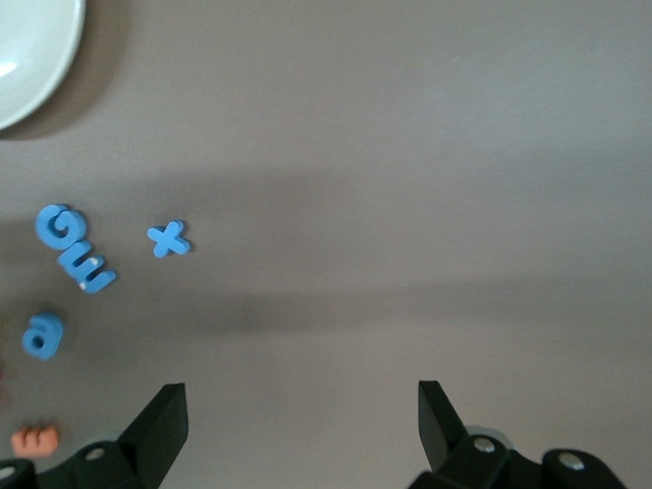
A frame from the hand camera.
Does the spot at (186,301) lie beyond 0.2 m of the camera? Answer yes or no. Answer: Yes.
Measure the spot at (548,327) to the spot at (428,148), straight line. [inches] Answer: 6.3 in or so.
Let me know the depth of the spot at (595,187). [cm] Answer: About 26.5 cm.
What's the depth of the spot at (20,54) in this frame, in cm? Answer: Depth: 25.8 cm.
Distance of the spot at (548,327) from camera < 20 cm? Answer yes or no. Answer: No.
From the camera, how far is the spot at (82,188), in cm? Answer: Its depth is about 28.0 cm.
